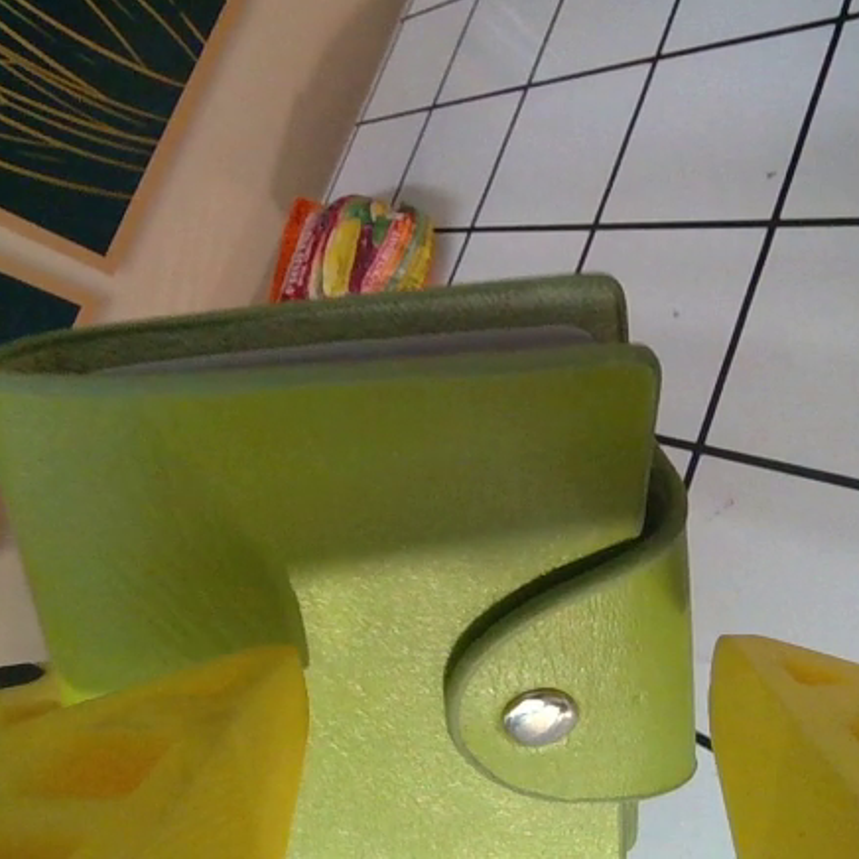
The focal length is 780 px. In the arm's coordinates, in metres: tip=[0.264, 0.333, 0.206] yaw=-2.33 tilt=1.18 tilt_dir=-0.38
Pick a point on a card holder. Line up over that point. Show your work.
Card holder: pixel (349, 507)
Going straight down, the gripper lands at: (538, 689)
Gap right in the picture ~ -0.003 m
Gap up in the picture ~ 0.016 m
Picture right, in the arm's axes = (cos(yaw), sin(yaw)) = (cos(-2.33), sin(-2.33)) = (-0.688, -0.725)
Picture up, in the arm's axes = (-sin(yaw), cos(yaw)) = (0.725, -0.688)
Move = gap right * picture right + gap up * picture up = -0.003 * (-0.688, -0.725) + 0.016 * (0.725, -0.688) = (0.014, -0.009) m
Target = tip + move = (0.264, 0.333) + (0.014, -0.009) = (0.278, 0.324) m
Distance to move = sqrt(0.014**2 + (-0.009)**2) = 0.017 m
Lined up already (within 0.02 m)? 0.017 < 0.02, so yes
